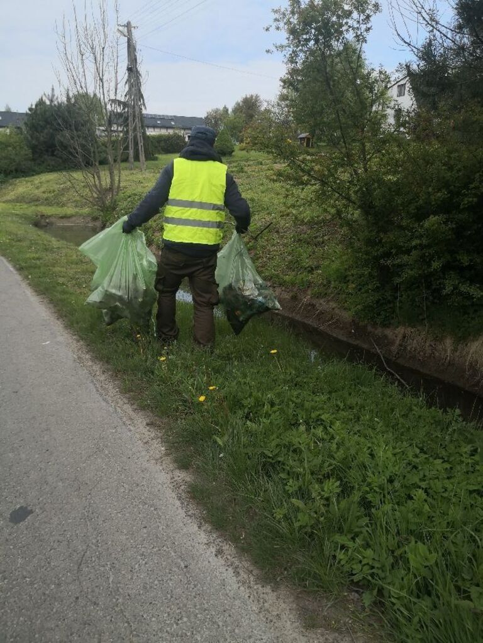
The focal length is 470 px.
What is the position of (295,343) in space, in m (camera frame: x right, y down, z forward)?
(0.65, 0.26, 5.66)

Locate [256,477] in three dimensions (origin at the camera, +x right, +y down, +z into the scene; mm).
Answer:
(87, 887, 2688)

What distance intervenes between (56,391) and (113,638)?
8.25ft

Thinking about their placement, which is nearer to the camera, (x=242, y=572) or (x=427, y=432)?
(x=242, y=572)

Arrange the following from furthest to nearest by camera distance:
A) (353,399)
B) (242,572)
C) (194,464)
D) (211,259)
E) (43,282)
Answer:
1. (43,282)
2. (211,259)
3. (353,399)
4. (194,464)
5. (242,572)

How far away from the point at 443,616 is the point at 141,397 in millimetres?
2664

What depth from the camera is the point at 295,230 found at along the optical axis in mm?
9742

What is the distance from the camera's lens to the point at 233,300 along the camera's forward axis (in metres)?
4.92

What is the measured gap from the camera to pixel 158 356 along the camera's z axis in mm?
4492

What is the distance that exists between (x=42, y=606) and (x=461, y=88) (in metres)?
6.54

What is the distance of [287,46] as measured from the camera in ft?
20.8

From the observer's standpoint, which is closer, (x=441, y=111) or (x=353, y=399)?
(x=353, y=399)

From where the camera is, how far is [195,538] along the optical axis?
2.37 metres

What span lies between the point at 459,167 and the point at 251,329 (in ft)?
9.08

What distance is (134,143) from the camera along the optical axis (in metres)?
32.5

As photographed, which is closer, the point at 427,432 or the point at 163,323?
the point at 427,432

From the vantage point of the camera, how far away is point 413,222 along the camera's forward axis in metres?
5.23

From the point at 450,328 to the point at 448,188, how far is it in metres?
1.70

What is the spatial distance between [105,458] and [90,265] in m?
7.07

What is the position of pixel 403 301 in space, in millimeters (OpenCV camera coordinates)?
(2080, -262, 6082)

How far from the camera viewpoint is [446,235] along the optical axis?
492 centimetres

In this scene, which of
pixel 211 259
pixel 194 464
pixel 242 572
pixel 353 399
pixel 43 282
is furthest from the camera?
pixel 43 282

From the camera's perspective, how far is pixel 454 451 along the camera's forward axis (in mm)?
3051
